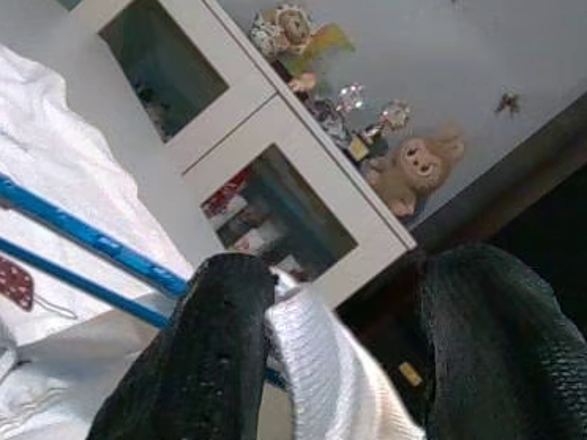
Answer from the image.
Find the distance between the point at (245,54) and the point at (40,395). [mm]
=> 1055 mm
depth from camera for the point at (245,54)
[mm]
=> 1184 mm
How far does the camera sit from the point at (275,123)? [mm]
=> 1188 mm
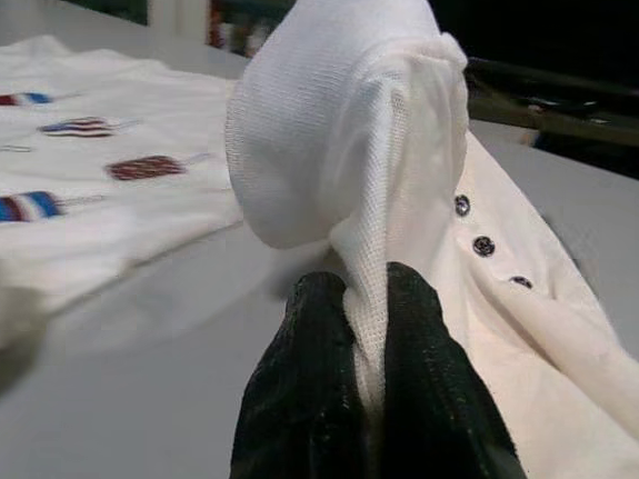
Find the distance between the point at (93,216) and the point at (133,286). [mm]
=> 71 mm
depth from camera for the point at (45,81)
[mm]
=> 472 mm
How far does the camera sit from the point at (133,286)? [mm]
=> 243 mm
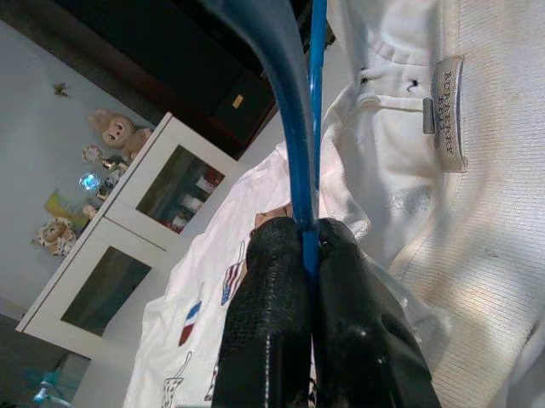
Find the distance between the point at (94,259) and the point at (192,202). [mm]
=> 344 mm
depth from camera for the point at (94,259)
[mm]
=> 1028 mm
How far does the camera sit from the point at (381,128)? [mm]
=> 182 mm
